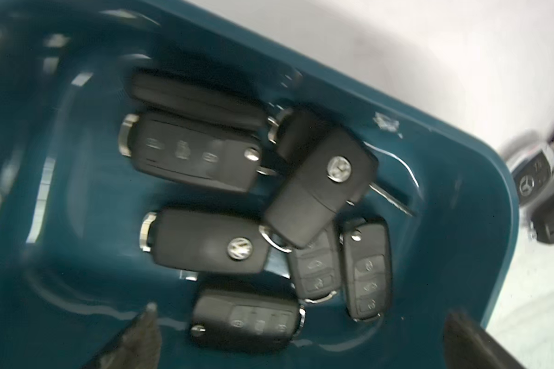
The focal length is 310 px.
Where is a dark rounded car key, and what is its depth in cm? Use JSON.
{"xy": [244, 321], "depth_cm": 17.4}
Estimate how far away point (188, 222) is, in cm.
15.7
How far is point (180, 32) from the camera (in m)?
0.116
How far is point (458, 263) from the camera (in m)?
0.179
